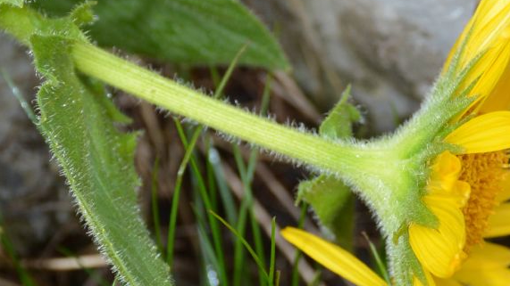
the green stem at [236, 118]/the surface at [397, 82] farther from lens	The surface at [397, 82]
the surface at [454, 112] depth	15 centimetres
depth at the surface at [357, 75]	20 centimetres
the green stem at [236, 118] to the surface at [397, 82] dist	5 centimetres
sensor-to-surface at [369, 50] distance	20 centimetres
